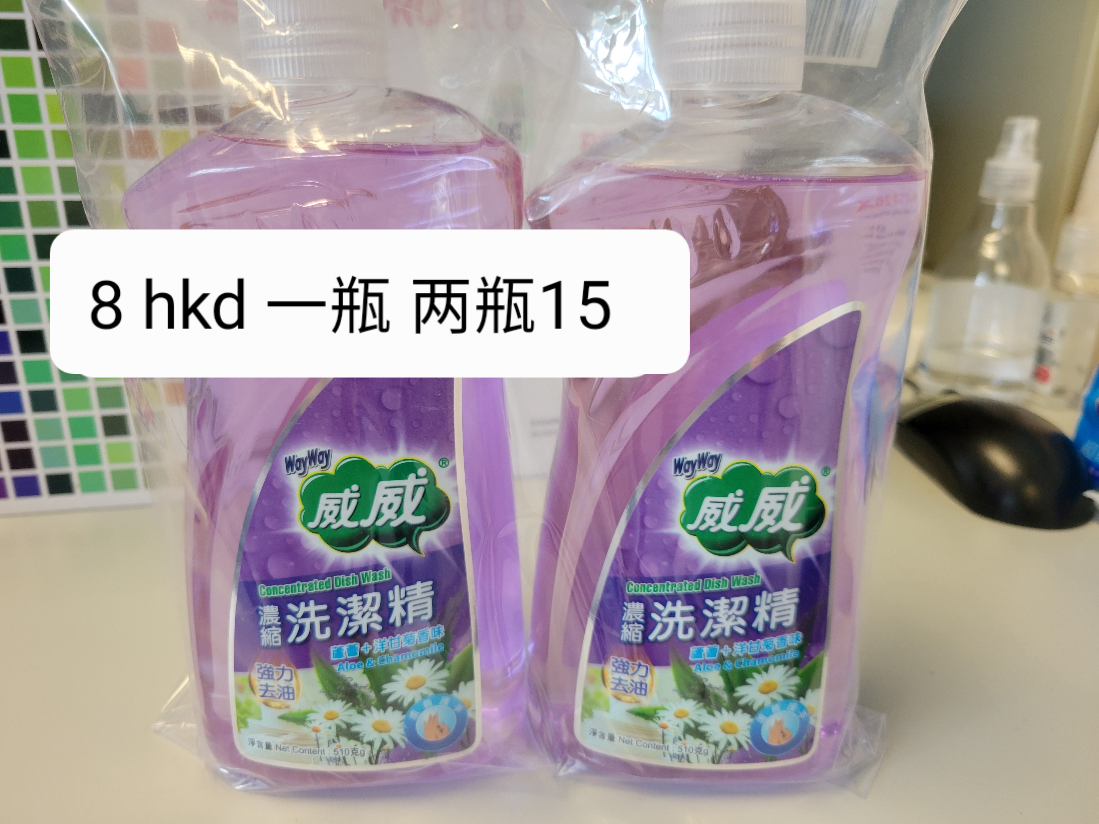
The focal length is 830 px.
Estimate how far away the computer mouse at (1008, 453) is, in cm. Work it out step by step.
Edge pixels: (895, 436), (1088, 484)
Actual size ~ 9.6 cm
Apparent size = sqrt((1088 - 895)**2 + (484 - 436)**2) = 199 px
Depth = focal length * actual size / apparent size = 830 * 9.6 / 199 = 40.0 cm
